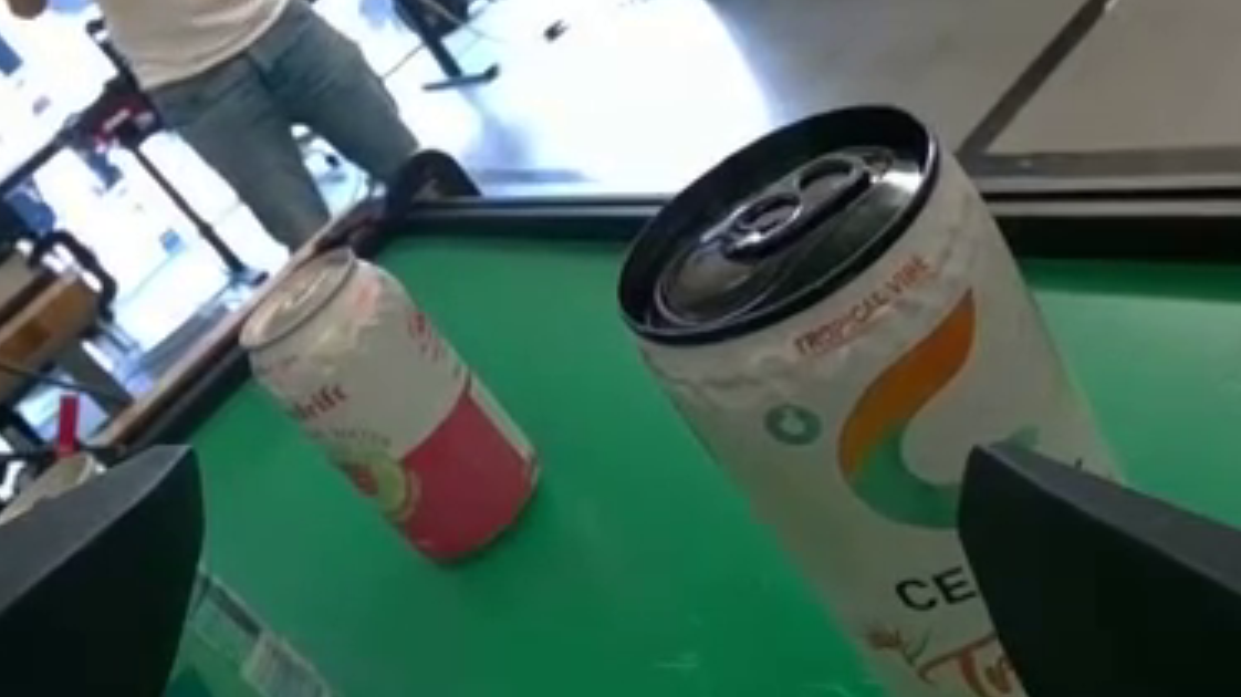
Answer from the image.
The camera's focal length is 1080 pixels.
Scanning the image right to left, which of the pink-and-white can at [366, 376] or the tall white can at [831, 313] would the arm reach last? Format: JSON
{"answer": "the pink-and-white can"}

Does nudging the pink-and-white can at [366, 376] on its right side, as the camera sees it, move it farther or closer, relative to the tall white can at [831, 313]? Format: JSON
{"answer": "farther"}

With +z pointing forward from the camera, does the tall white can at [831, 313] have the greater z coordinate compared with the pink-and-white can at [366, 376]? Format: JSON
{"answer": "no"}

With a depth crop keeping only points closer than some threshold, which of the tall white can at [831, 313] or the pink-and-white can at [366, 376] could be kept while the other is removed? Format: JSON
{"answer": "the tall white can"}

